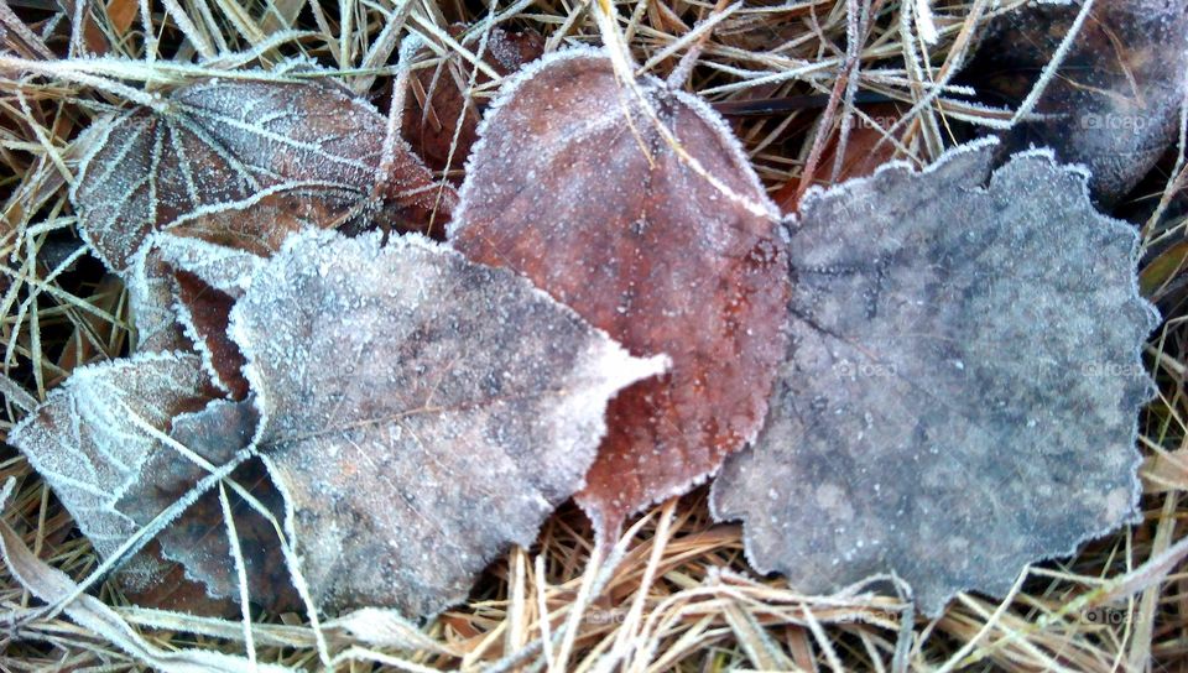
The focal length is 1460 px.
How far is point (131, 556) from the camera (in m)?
0.22
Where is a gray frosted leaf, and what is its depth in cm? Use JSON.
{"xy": [949, 380], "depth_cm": 20.7}
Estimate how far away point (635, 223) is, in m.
0.20
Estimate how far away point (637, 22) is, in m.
0.23
